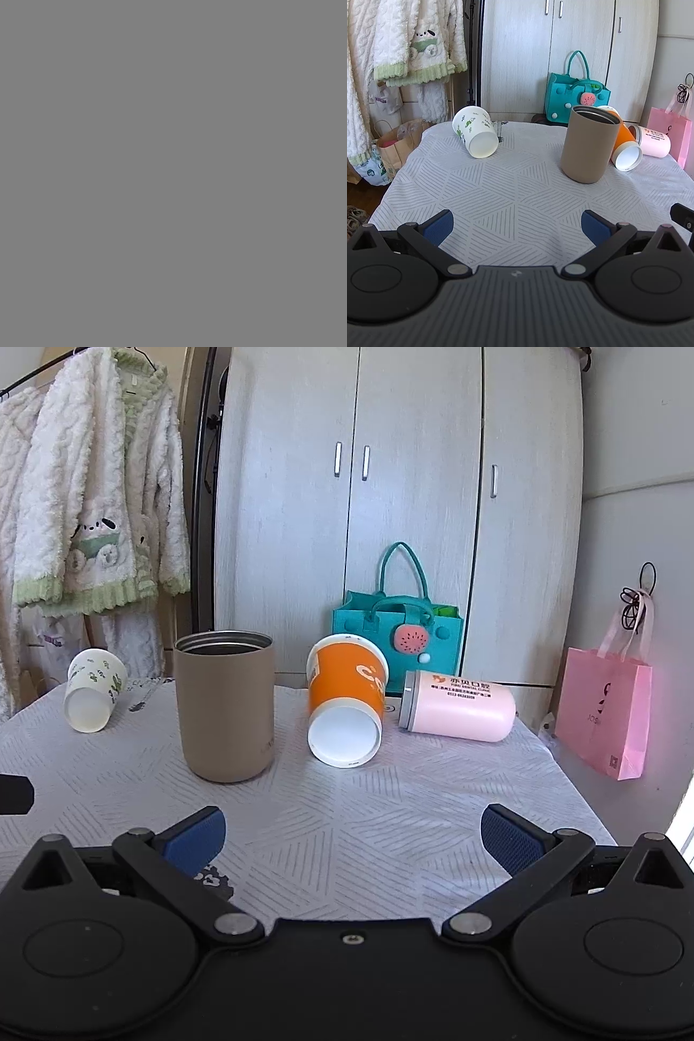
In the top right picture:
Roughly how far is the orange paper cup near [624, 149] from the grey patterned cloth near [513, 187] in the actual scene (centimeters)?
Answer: Roughly 19.5 cm in a straight line.
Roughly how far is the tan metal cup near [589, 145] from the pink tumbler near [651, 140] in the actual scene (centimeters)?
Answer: Roughly 22.4 cm in a straight line.
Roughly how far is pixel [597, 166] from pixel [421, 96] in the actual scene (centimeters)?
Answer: Roughly 89.7 cm in a straight line.
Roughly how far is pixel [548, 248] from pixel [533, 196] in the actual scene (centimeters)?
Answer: Roughly 8.0 cm in a straight line.
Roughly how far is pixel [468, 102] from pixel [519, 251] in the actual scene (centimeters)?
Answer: Roughly 118.1 cm in a straight line.
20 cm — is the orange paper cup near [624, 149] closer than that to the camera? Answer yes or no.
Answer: No
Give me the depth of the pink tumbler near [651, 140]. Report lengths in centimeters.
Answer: 35.9 cm from the camera.
